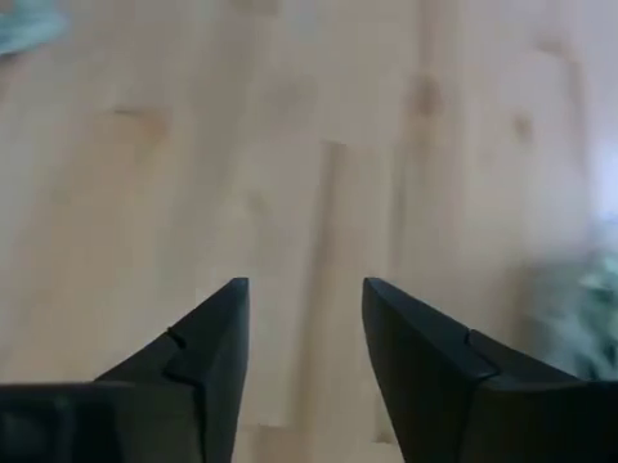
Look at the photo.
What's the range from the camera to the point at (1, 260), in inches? 7 inches
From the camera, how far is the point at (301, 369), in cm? 20 centimeters
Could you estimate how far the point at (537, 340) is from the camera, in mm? 226 millimeters
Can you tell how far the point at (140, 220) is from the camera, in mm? 206 millimeters
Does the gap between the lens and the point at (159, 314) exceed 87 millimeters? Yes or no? yes
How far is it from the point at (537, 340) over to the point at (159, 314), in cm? 19 centimeters
